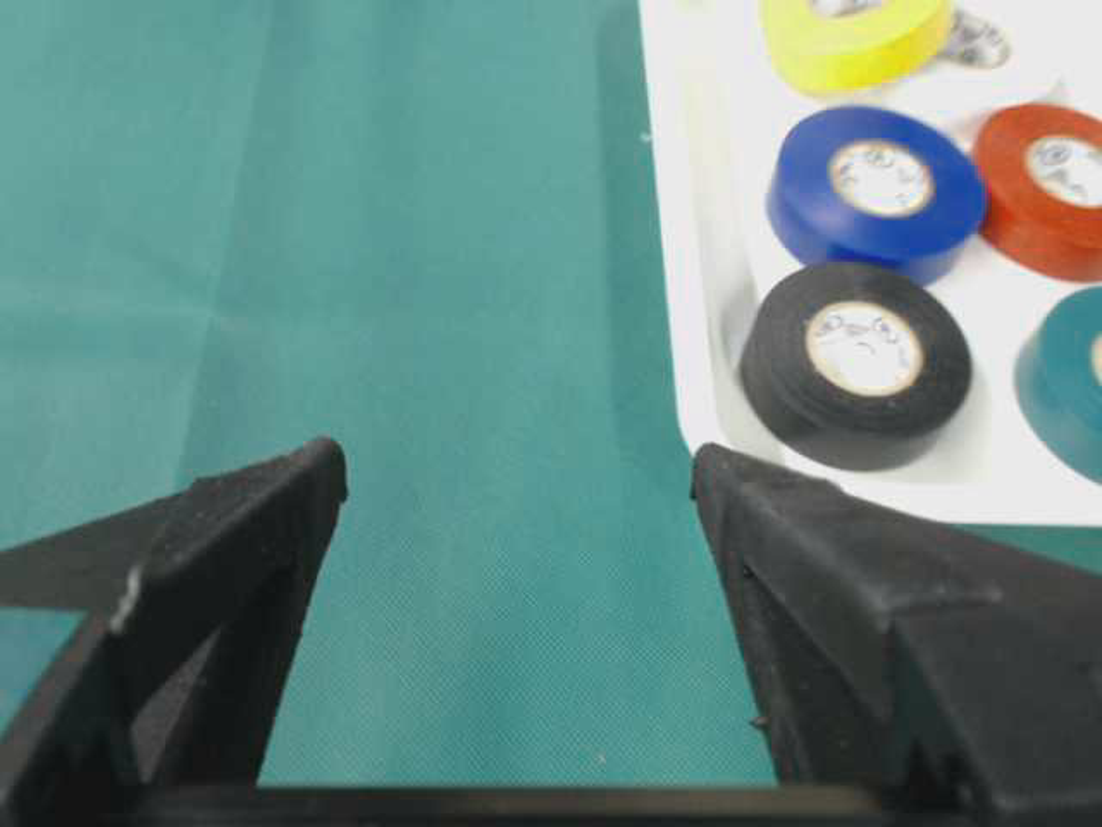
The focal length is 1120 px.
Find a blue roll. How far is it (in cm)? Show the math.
Pixel: (873, 188)
Endpoints: (775, 173), (984, 211)
Apparent size = √((984 − 775)² + (211 − 173)²) = 212 px
Real size ≈ 7.3 cm
Depth = focal length × real size / apparent size = 1120 × 7.3 / 212 = 38.6 cm
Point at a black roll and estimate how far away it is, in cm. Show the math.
Pixel: (854, 369)
Endpoints: (763, 305), (942, 425)
Apparent size = √((942 − 763)² + (425 − 305)²) = 216 px
Real size ≈ 6.6 cm
Depth = focal length × real size / apparent size = 1120 × 6.6 / 216 = 34.2 cm
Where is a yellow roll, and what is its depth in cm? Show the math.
Pixel: (844, 43)
Endpoints: (768, 46), (942, 46)
Apparent size = 942 − 768 = 174 px
Real size ≈ 6.5 cm
Depth = focal length × real size / apparent size = 1120 × 6.5 / 174 = 41.8 cm
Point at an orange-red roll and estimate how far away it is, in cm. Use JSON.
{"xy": [1042, 223], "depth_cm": 38.9}
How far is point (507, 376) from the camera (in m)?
0.36
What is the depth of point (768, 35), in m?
0.45
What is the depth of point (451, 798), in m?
0.09
